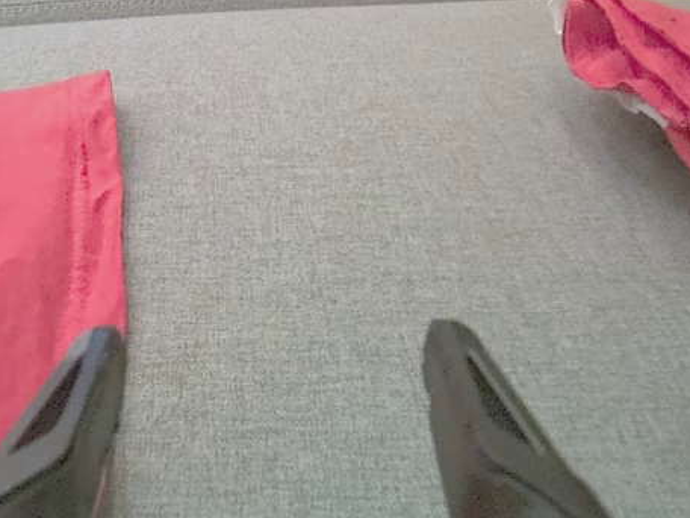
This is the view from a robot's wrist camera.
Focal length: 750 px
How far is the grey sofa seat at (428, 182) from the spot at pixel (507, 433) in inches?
around 7.0 in

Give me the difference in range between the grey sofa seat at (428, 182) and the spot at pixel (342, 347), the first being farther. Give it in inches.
around 2.4 in

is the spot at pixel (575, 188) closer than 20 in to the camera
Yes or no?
yes

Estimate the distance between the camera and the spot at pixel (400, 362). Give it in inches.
around 7.7 in

